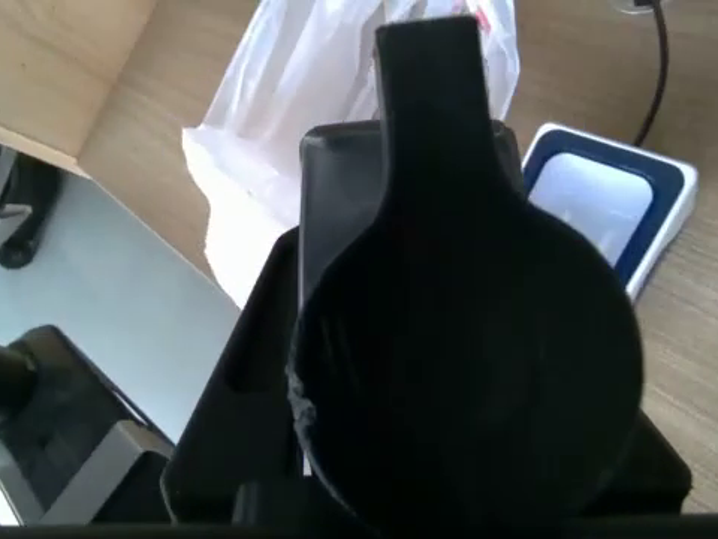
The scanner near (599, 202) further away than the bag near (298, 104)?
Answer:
nope
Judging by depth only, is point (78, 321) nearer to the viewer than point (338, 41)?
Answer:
nope
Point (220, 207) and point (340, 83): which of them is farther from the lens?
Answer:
point (340, 83)
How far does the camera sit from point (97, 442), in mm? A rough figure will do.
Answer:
486 millimeters
